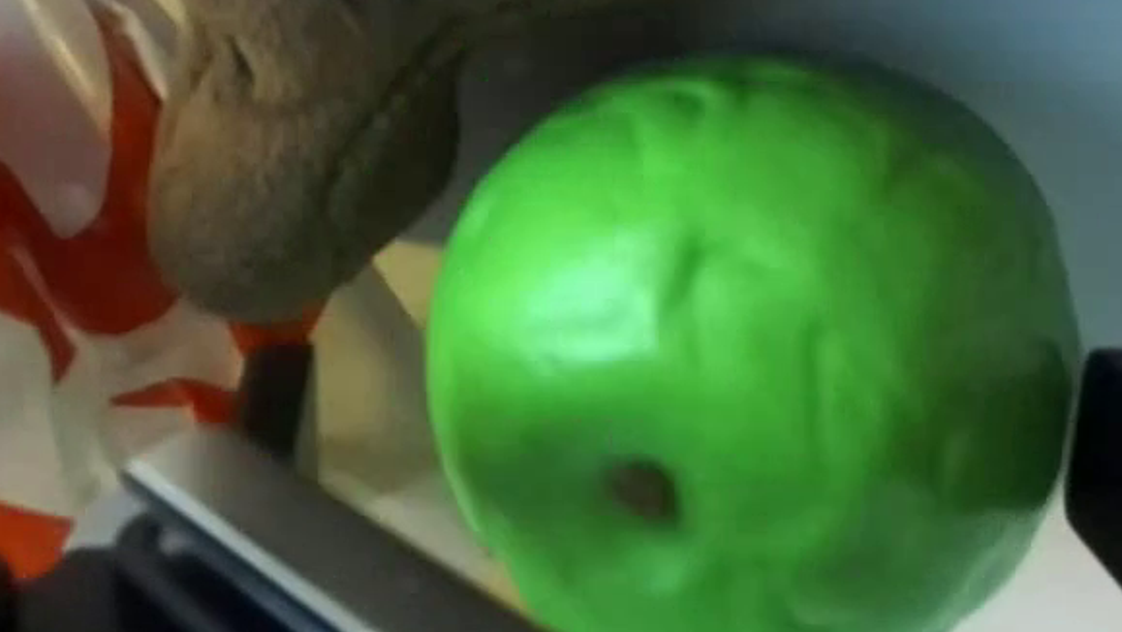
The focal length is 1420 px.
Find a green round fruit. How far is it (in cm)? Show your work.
Position in the image: (758, 332)
Endpoints: (429, 336), (1067, 420)
Apparent size = sqrt((1067 - 429)^2 + (420 - 336)^2) = 644 px
Actual size: about 6.9 cm
Depth = focal length * actual size / apparent size = 1420 * 6.9 / 644 = 15.2 cm
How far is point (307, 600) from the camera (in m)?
0.097
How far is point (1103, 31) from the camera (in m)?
0.190
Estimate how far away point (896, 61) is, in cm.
19.9
